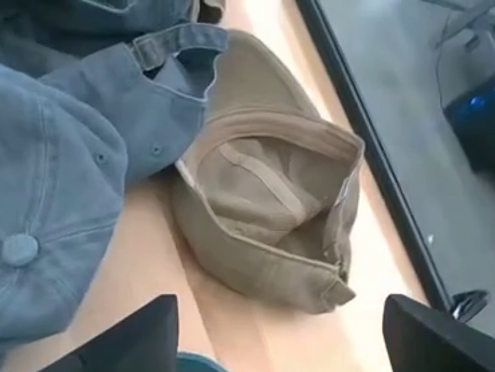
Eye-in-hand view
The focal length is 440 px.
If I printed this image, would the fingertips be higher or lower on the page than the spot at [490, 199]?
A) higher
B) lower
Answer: B
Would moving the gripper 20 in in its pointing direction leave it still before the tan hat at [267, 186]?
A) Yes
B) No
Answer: B
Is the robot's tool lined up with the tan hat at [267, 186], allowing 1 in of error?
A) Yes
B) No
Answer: B
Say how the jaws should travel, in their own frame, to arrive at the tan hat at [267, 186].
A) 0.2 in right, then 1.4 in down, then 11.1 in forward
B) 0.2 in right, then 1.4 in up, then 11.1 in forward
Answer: A
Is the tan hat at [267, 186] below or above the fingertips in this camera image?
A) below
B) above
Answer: B
